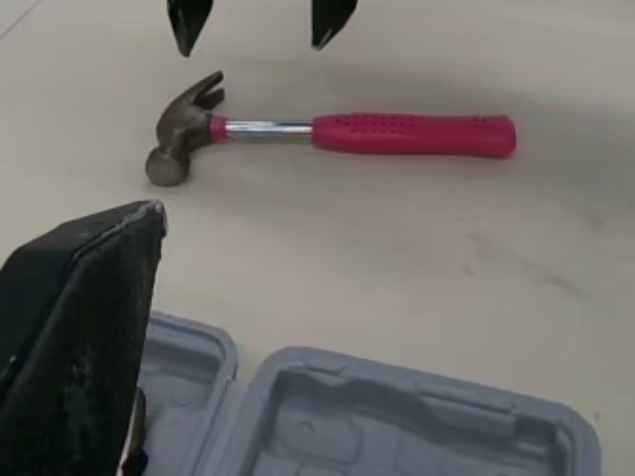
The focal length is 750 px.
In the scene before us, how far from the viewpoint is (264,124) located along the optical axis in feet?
1.246

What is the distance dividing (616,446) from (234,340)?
14.9 cm

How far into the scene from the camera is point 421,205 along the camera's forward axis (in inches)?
13.80

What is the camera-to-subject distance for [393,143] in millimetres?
368

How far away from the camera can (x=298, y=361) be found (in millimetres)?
276

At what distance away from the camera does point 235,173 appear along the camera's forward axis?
1.208ft

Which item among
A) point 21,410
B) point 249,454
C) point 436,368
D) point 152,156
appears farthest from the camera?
point 152,156

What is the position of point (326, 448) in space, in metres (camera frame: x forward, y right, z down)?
(0.266, 0.004, 0.072)

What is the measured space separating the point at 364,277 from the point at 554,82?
6.83 inches

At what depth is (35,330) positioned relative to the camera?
6.6 centimetres

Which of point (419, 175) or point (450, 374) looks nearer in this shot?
point (450, 374)

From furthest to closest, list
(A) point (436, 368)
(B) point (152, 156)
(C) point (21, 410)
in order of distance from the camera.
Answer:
1. (B) point (152, 156)
2. (A) point (436, 368)
3. (C) point (21, 410)

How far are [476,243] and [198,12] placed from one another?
0.528 feet

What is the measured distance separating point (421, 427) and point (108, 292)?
0.673ft

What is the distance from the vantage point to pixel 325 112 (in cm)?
39.4

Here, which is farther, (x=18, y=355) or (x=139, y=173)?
(x=139, y=173)

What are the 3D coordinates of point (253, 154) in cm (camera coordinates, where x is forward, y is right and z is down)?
(37.6, -3.2, -4.2)

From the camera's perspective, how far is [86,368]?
0.075m

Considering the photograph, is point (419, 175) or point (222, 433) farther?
point (419, 175)

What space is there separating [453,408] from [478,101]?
0.192 m

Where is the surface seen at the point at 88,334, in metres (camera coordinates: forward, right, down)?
(0.076, -0.022, 0.009)

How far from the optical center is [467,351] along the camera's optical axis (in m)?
0.299

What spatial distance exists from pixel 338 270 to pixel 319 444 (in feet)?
0.276
